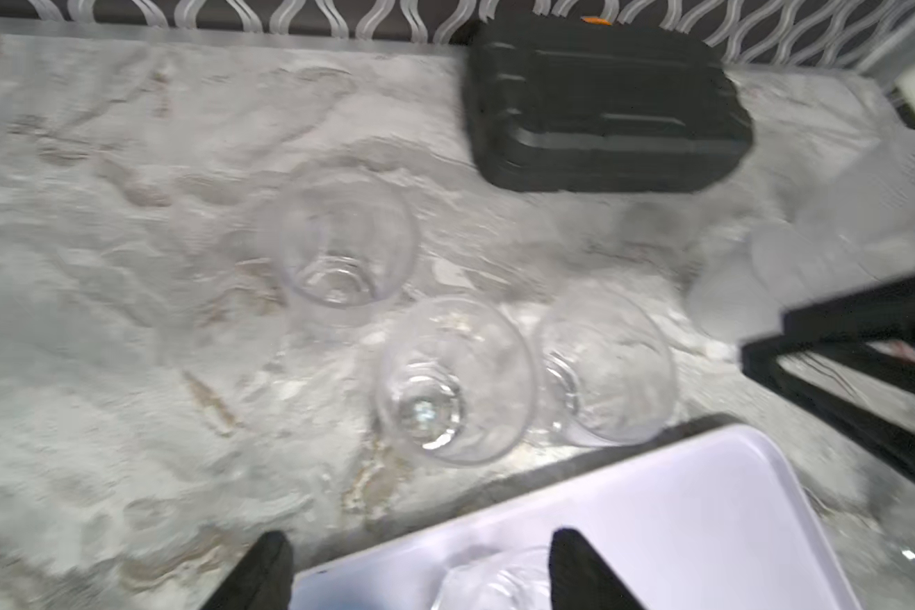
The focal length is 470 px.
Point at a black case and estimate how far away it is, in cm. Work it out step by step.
Location: (599, 113)
Opposite edges: (607, 193), (608, 22)
Span in pixels = sqrt((608 - 607)^2 + (193 - 22)^2) = 171 px
Physical span ≈ 14.2 cm
Distance from the camera = focal length * physical span / span in pixels = 470 * 14.2 / 171 = 39.0 cm
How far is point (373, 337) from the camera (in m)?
0.328
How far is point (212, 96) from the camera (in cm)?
37.9
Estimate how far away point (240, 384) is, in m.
0.296
